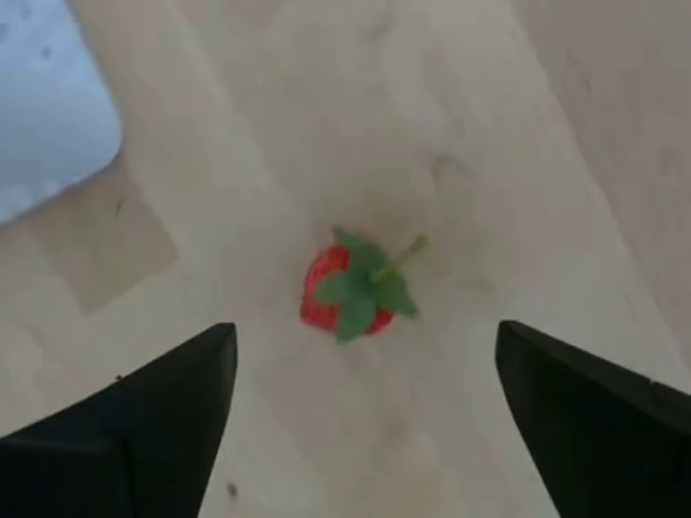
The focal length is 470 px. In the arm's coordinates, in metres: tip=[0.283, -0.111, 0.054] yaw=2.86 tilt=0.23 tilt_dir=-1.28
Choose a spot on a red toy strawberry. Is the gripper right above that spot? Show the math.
Red toy strawberry: at (354, 297)
Where the gripper would land: (370, 301)
Gap right in the picture ≈ -0.005 m
Gap up in the picture ≈ 0.002 m
Picture right, in the arm's axes = (cos(yaw), sin(yaw)) = (cos(2.86), sin(2.86)) = (-0.961, 0.278)
Picture up, in the arm's axes = (-sin(yaw), cos(yaw)) = (-0.278, -0.961)
Move = gap right × picture right + gap up × picture up = -0.005 × (-0.961, 0.278) + 0.002 × (-0.278, -0.961) = (0.004, -0.003) m
Goal = tip + move = (0.283, -0.111) + (0.004, -0.003) = (0.287, -0.114) m
Length of the move = √(0.004² + (-0.003)²) = 0.005 m
Lined up (within 0.02 m)? 0.005 < 0.02, so yes
